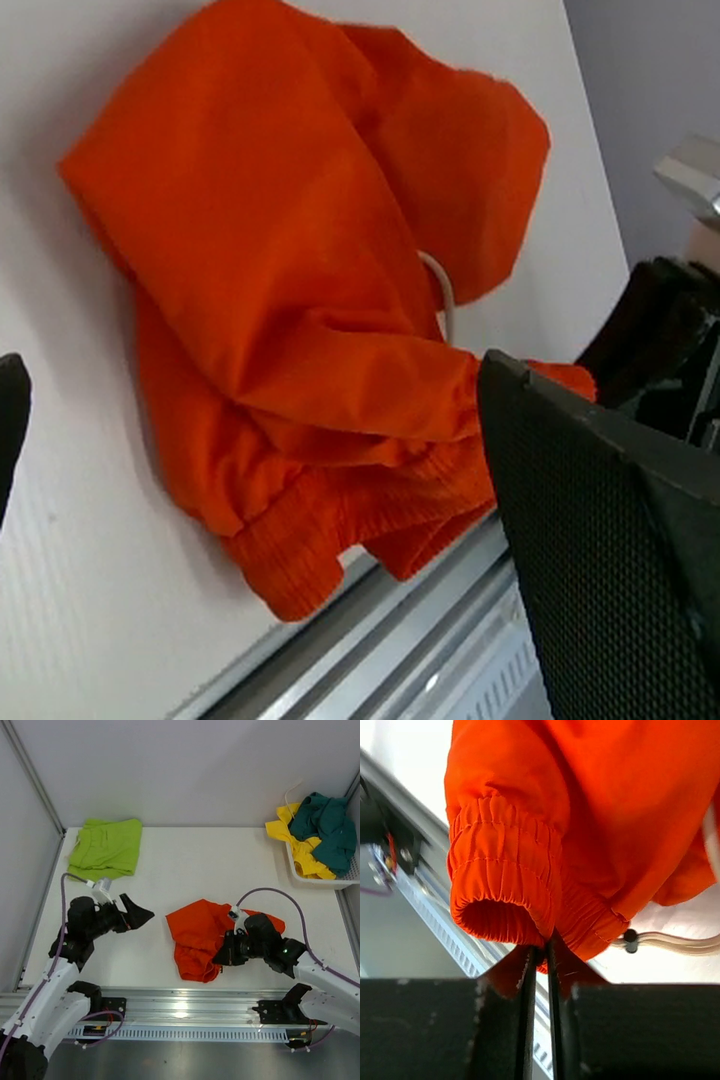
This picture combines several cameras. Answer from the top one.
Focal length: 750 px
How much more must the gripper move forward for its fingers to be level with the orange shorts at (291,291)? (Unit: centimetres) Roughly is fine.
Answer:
11
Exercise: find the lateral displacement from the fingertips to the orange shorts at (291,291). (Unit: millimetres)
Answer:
16 to the right
